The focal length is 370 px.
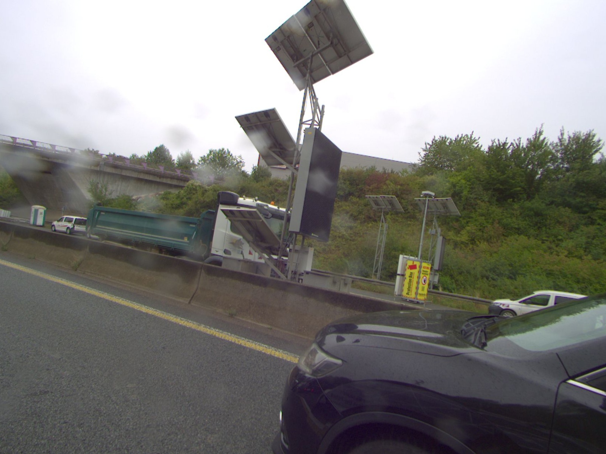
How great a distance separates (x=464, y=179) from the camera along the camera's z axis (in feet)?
112

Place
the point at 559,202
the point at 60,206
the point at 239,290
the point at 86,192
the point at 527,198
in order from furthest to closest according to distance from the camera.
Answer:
the point at 60,206 → the point at 86,192 → the point at 527,198 → the point at 559,202 → the point at 239,290

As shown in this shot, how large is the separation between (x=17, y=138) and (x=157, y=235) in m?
48.5

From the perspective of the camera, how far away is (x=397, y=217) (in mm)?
36631

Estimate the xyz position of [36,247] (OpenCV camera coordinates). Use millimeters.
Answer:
(-7642, 560, 10479)

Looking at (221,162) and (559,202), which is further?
(221,162)

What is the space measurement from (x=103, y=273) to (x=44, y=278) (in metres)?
1.28

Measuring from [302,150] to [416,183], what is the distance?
110 ft

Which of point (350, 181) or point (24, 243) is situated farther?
point (350, 181)

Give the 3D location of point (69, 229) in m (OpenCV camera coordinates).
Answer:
(-23.28, 0.19, 36.47)

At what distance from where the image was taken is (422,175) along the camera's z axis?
4484cm

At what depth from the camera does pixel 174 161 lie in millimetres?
69453

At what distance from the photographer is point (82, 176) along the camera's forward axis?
49.4 metres

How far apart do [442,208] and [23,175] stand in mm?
59689

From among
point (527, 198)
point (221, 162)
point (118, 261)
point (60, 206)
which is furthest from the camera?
point (221, 162)

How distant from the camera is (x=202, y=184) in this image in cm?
4754

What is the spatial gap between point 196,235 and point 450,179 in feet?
95.1

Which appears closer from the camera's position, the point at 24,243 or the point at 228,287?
the point at 228,287

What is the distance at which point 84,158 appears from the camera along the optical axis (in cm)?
4842

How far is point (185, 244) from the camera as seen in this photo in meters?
12.2

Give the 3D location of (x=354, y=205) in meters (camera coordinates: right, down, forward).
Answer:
(5.18, -2.11, 38.00)

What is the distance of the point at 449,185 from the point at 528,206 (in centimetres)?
665

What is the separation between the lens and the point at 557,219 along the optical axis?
29.1 metres
